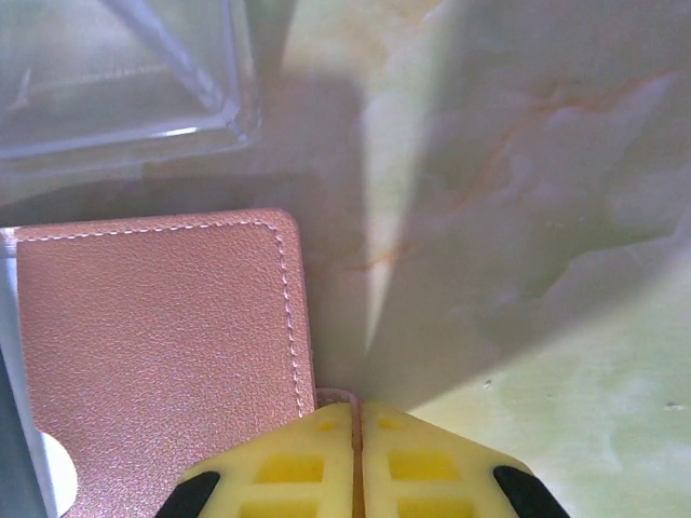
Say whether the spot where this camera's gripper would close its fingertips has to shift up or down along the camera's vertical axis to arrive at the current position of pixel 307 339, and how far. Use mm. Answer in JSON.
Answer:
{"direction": "up", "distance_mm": 20}

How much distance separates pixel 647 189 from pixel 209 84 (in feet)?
0.287

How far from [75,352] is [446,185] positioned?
8.8 centimetres

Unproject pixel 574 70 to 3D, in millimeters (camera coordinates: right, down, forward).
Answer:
(41, -35, 76)

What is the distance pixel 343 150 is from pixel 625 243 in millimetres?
58

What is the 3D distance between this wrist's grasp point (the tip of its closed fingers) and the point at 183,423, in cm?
3.9

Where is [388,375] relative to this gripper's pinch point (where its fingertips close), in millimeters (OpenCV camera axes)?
(7, -11, 1)

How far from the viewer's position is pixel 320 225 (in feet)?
0.290

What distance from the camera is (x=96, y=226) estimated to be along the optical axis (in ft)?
0.289

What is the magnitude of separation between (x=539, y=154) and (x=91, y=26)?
0.093 meters

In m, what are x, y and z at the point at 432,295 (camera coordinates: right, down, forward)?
(0.018, 0.007, 0.088)

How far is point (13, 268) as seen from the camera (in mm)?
92

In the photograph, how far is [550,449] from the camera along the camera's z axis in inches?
3.65

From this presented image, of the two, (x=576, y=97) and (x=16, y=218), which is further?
(x=16, y=218)

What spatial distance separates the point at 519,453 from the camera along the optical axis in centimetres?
9.4

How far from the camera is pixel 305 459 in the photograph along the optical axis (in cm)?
7.1

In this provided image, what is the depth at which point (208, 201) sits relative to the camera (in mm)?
90

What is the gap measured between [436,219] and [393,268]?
0.013 metres

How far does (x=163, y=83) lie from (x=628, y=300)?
10.4cm

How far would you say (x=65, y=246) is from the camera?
0.089 metres

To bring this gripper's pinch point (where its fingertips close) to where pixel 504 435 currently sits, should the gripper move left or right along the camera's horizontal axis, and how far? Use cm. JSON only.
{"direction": "right", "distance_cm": 3.3}

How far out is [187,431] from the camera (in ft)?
0.309

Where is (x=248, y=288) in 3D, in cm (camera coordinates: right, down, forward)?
(-2.0, 0.6, 8.6)
